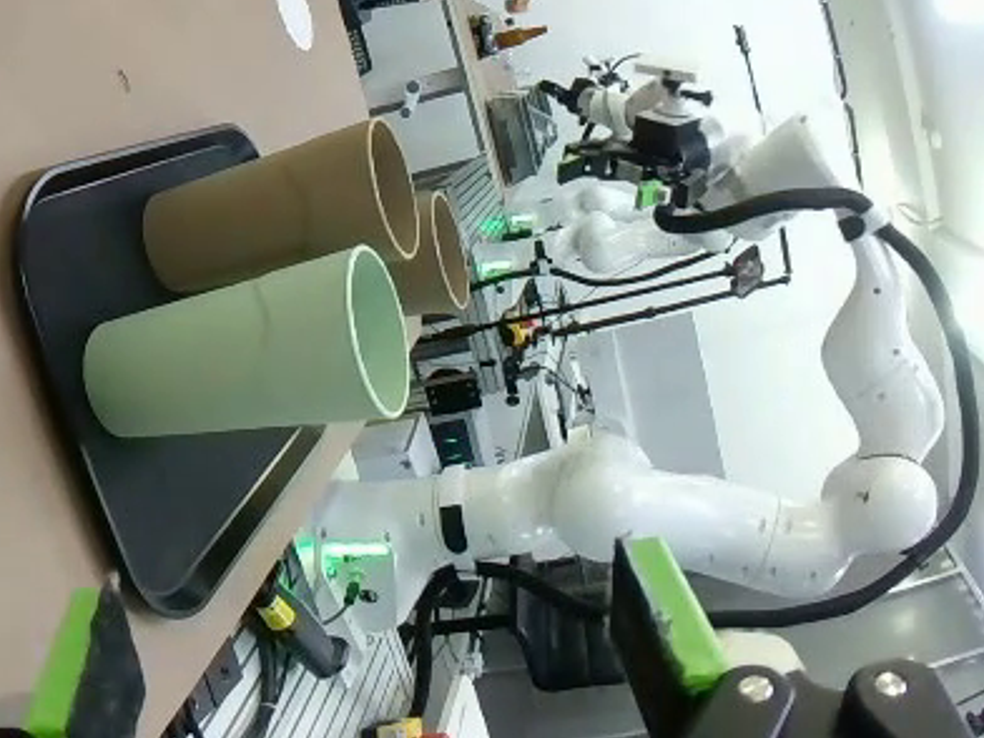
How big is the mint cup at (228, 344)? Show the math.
Real size ≈ 16.6 cm
Edges: (84, 354), (405, 332)
Size in the image = √((405 − 84)² + (354 − 332)²) = 322 px
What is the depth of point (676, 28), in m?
3.162
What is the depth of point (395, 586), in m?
0.945
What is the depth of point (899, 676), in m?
0.092
